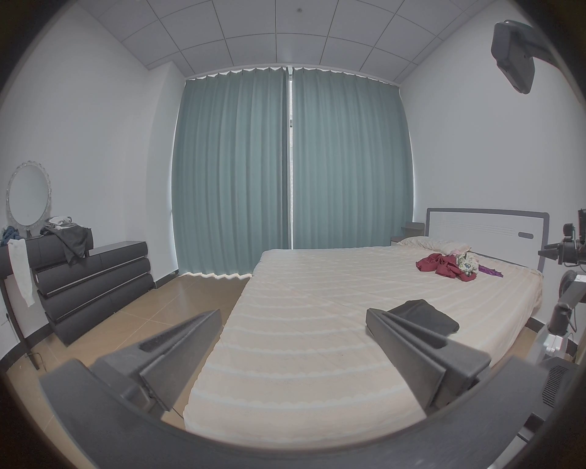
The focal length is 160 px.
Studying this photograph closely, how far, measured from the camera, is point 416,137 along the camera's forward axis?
5.495 ft

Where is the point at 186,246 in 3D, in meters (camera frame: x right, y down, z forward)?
(-1.412, 0.165, 1.877)

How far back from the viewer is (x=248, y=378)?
273 mm

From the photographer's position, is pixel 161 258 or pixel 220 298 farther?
pixel 161 258

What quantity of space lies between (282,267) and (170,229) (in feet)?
5.509

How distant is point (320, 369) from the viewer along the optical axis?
0.302 meters

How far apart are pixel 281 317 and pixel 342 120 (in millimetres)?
2283

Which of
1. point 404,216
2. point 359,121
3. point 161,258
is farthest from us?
point 404,216

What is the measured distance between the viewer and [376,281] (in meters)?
0.775

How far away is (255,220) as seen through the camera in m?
1.893

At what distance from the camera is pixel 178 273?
1874 millimetres

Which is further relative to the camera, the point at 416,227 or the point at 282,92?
the point at 416,227

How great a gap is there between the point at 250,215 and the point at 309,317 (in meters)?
1.561

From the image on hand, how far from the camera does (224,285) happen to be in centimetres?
173.8

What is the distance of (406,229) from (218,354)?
2555mm

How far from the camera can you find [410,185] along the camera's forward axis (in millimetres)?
1911

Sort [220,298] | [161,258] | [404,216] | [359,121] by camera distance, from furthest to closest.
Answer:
[404,216] → [359,121] → [161,258] → [220,298]

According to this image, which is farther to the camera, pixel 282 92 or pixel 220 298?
pixel 282 92

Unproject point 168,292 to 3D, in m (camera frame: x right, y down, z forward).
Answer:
(-1.352, 0.634, 1.406)

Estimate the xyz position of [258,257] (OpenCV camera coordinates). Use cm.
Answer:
(-42.6, 29.1, 196.5)

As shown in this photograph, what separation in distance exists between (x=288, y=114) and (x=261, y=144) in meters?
0.530

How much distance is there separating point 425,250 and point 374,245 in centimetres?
76.5

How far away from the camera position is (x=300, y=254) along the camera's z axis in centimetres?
141.7
